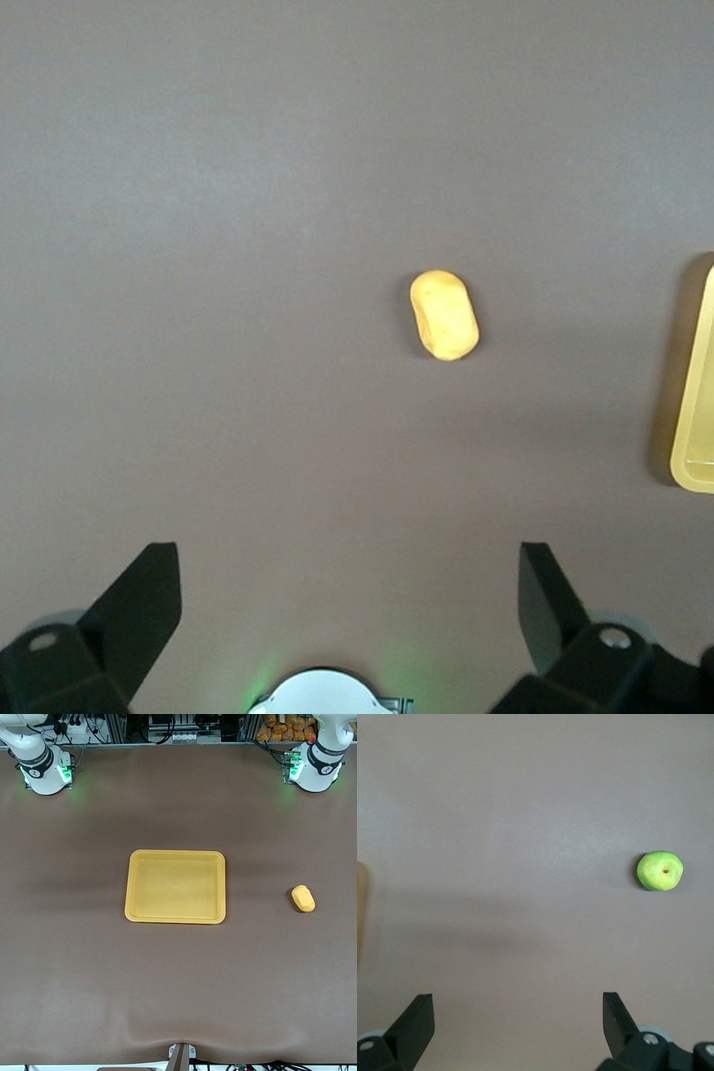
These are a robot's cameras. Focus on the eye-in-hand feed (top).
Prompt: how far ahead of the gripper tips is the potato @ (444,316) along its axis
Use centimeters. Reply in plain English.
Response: In the pointing direction, the distance still to close between the jaws and the potato @ (444,316) is 40 centimeters.

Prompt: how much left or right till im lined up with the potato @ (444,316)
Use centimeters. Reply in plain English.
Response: Compared with the fingertips, the potato @ (444,316) sits off to the side by 6 centimeters right.

